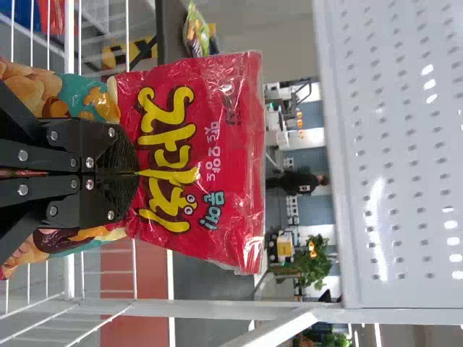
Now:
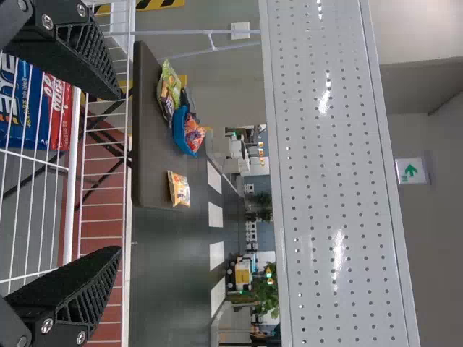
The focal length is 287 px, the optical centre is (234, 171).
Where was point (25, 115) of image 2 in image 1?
out of view
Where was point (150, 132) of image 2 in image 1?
hidden
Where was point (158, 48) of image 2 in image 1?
out of view
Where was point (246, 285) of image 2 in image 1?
[288, 258]
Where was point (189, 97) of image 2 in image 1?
[219, 46]
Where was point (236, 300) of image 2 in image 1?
[279, 272]
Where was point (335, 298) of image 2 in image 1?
[417, 183]
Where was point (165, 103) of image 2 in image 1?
[192, 46]
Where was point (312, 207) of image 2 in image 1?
[378, 59]
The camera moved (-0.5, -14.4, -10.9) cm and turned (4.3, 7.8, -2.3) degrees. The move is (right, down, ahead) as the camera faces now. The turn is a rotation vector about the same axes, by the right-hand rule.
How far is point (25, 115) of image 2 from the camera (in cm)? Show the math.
Same point in image 1: out of view, so can't triangulate
Depth ≈ 44.2 cm
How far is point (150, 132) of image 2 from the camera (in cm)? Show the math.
Same point in image 1: hidden, so can't triangulate
Depth ≈ 132.8 cm
